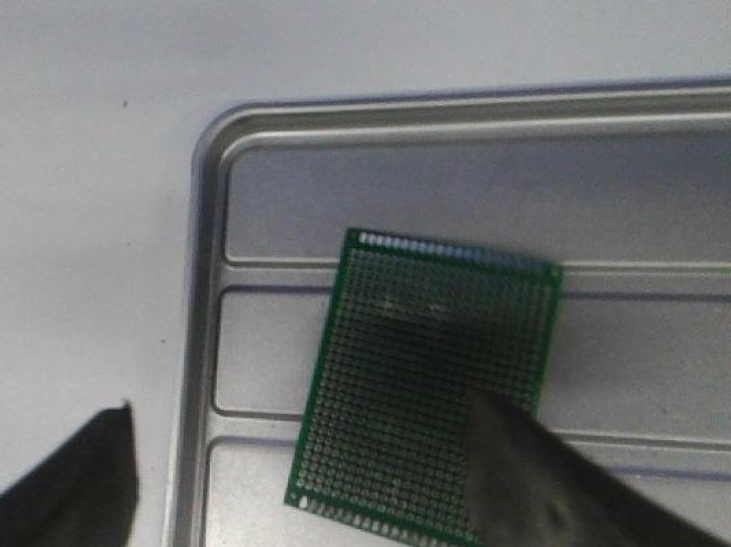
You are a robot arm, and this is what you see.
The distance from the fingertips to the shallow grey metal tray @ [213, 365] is 9.2 centimetres.
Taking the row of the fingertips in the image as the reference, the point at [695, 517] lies below it.
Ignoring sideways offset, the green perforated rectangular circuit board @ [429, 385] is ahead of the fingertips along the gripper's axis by 6.8 centimetres.
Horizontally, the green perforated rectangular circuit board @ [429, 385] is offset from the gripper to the right.
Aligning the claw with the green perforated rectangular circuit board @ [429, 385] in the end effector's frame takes 3.6 centimetres to the right and 2.7 centimetres down.
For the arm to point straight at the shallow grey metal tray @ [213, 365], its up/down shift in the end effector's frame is 2.9 centimetres down.
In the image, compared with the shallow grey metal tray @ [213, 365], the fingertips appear lower.
